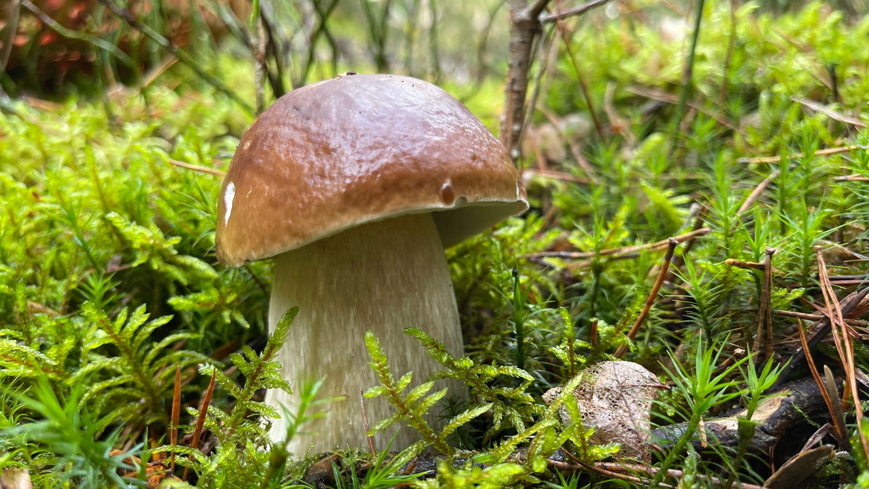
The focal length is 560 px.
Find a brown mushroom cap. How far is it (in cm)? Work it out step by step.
Location: (362, 166)
Endpoints: (222, 187), (506, 151)
Span in pixels = sqrt((506 - 222)**2 + (187 - 151)**2) = 286 px
Real span ~ 8.0 cm
Distance from the camera = focal length * real span / span in pixels = 560 * 8.0 / 286 = 15.7 cm
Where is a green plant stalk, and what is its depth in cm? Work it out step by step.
Location: (518, 321)
Endpoints: (514, 268), (521, 368)
Span in pixels = sqrt((521 - 514)**2 + (368 - 268)**2) = 100 px
Real span ~ 3.3 cm
Distance from the camera = focal length * real span / span in pixels = 560 * 3.3 / 100 = 18.5 cm
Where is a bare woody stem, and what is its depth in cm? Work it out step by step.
Location: (651, 295)
Endpoints: (620, 357), (677, 240)
Span in pixels = sqrt((677 - 620)**2 + (357 - 240)**2) = 130 px
Real span ~ 4.1 cm
Distance from the camera = focal length * real span / span in pixels = 560 * 4.1 / 130 = 17.7 cm
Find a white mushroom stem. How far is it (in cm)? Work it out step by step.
Location: (351, 307)
Endpoints: (303, 455), (407, 215)
Span in pixels = sqrt((407 - 303)**2 + (455 - 215)**2) = 262 px
Real span ~ 8.4 cm
Distance from the camera = focal length * real span / span in pixels = 560 * 8.4 / 262 = 18.0 cm
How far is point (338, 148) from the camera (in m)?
0.150
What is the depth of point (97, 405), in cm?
18.1
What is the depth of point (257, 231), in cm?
15.3
